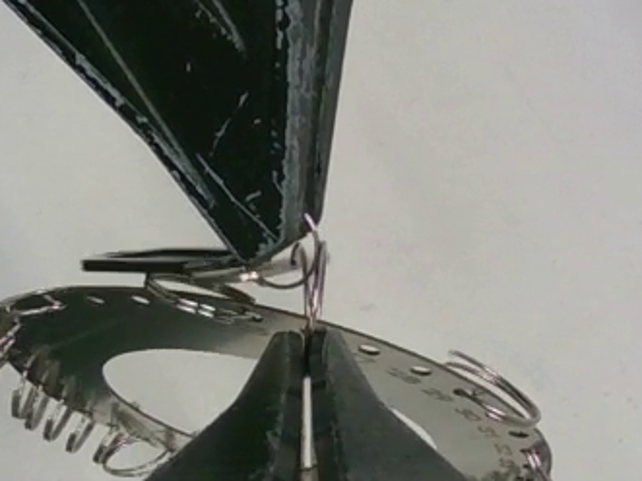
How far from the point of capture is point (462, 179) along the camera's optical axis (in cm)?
57.1

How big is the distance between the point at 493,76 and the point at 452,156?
92 mm

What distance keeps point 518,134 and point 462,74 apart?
61 mm

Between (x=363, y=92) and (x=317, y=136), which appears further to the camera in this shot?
(x=363, y=92)

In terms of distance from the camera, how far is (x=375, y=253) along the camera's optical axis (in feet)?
1.70

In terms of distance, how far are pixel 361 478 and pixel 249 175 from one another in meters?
0.07

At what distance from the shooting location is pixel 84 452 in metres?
0.40

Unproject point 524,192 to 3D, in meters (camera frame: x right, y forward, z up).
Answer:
(0.142, 0.586, 0.033)

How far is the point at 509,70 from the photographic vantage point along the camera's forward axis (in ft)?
2.10

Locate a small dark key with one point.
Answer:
(160, 262)

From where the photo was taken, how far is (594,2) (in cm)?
71.9

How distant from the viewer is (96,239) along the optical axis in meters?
0.46

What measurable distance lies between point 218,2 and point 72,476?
12.60 inches

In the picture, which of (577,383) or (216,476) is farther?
(577,383)

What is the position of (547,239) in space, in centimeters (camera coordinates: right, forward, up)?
(15.5, 57.4, 0.1)

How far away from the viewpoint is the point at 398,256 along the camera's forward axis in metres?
0.52

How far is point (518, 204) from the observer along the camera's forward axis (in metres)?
0.58

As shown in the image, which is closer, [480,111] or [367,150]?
[367,150]
